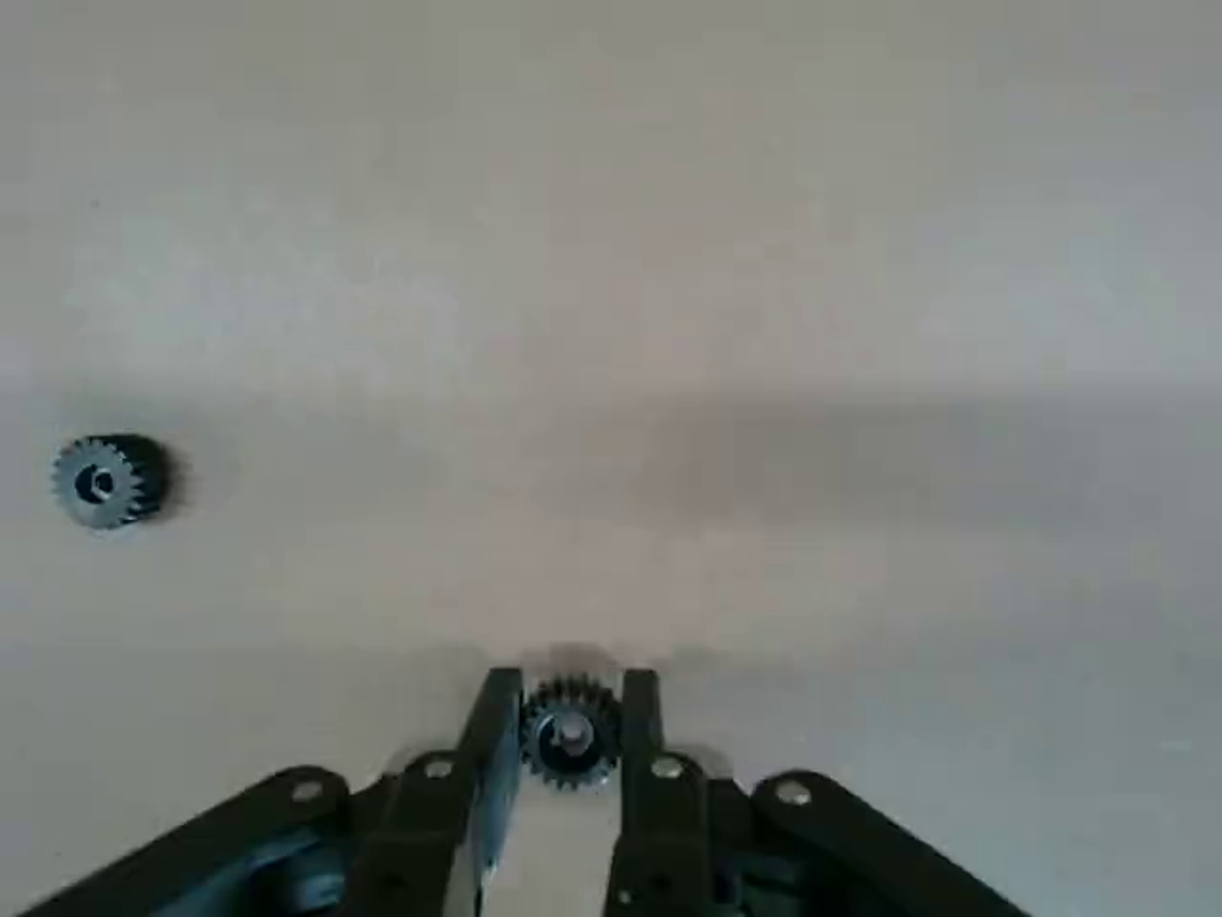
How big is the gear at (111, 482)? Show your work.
Physical size ~ 2.1 cm
Edges: (111, 434), (111, 528)
Apparent size = 528 - 434 = 94 px
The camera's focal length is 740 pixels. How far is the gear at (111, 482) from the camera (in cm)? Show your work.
Distance = focal length * physical size / apparent size = 740 * 2.1 / 94 = 16.5 cm
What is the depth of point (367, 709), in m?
0.184
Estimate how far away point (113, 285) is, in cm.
17.3
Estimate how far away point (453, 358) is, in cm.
17.3
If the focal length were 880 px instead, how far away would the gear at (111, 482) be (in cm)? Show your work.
Distance = focal length * physical size / apparent size = 880 * 2.1 / 94 = 19.7 cm
